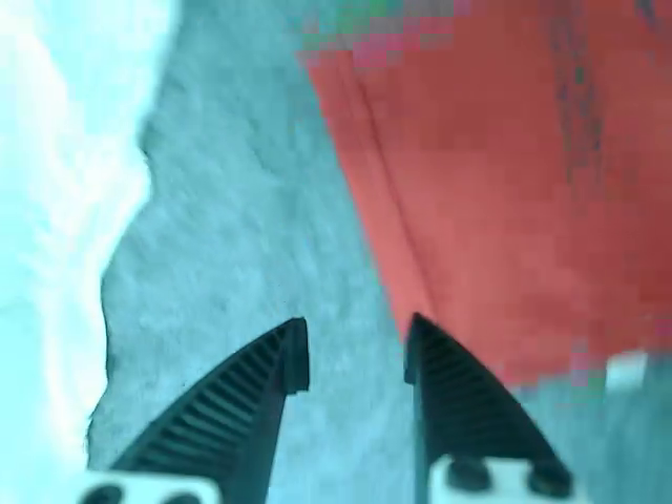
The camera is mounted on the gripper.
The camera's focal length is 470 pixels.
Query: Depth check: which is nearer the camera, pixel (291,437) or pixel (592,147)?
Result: pixel (592,147)
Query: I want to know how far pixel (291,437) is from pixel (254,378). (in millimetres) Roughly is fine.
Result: 135
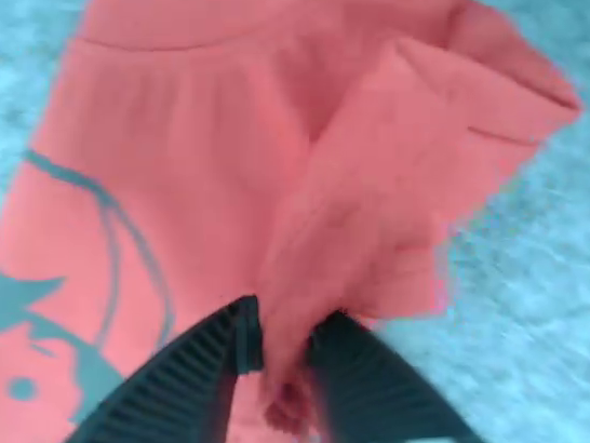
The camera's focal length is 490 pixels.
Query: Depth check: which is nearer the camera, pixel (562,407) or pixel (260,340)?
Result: pixel (260,340)
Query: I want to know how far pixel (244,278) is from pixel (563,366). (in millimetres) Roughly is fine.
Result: 111
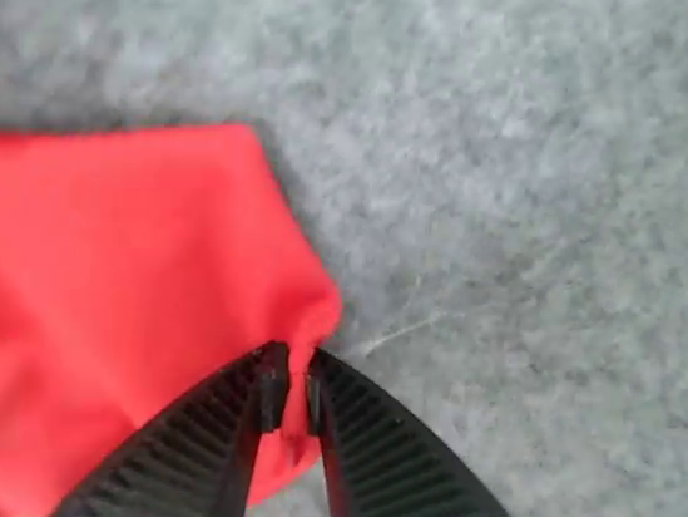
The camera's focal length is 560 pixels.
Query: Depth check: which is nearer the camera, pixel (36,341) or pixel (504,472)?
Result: pixel (36,341)
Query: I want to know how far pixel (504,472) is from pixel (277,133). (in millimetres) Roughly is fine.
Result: 100
